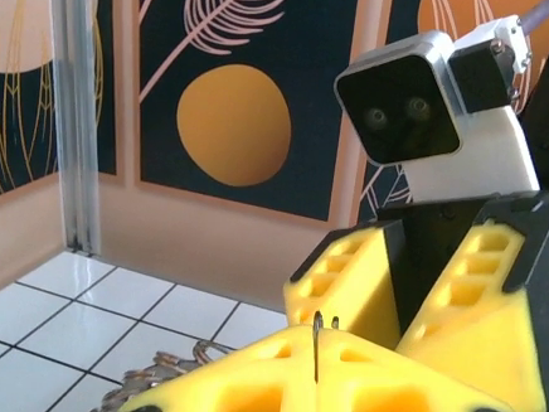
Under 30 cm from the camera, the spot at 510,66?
Yes

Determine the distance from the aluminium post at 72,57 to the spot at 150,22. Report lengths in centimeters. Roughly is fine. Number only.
13

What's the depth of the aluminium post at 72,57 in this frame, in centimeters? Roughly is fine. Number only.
73

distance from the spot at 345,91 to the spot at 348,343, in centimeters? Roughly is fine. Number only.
13

